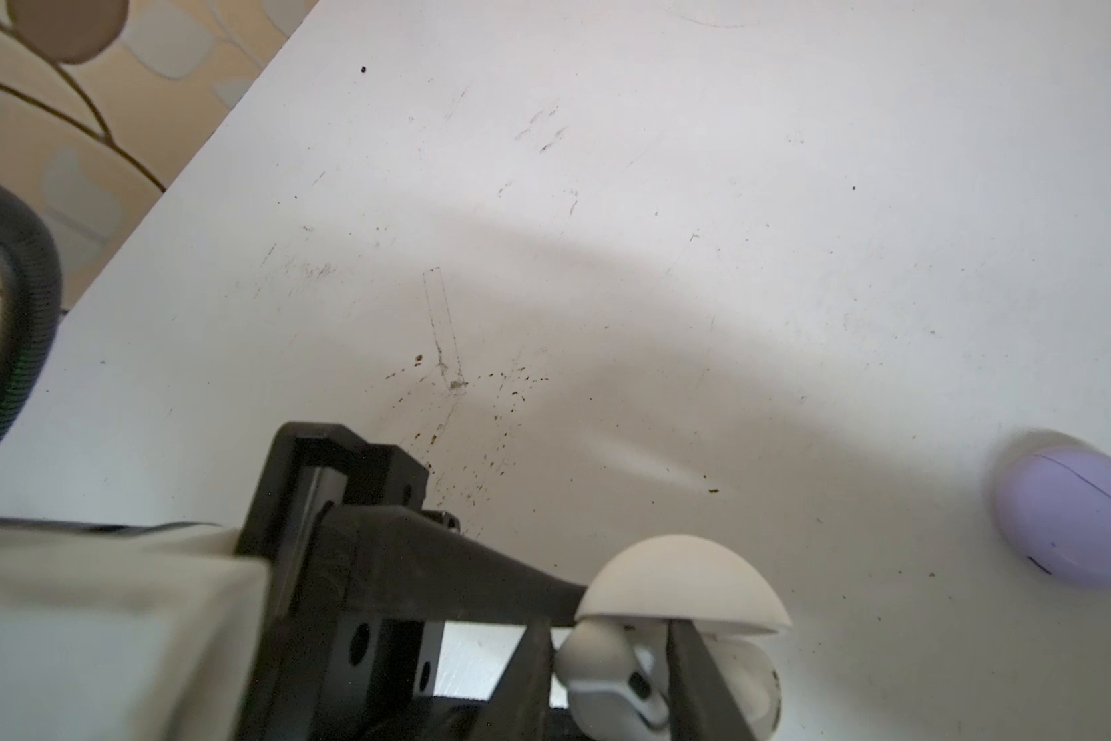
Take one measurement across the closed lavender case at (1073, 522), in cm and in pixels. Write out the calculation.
Physical size ~ 5.0 cm
Edges: (1049, 573), (1107, 455)
Apparent size = sqrt((1107 - 1049)**2 + (573 - 455)**2) = 131 px
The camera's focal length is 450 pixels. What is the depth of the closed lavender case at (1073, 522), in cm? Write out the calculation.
Distance = focal length * physical size / apparent size = 450 * 5.0 / 131 = 17.2 cm
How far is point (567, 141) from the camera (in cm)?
31.0
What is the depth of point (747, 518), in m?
0.206
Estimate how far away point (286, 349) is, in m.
0.294
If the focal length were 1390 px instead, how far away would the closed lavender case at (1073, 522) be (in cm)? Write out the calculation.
Distance = focal length * physical size / apparent size = 1390 * 5.0 / 131 = 53.1 cm
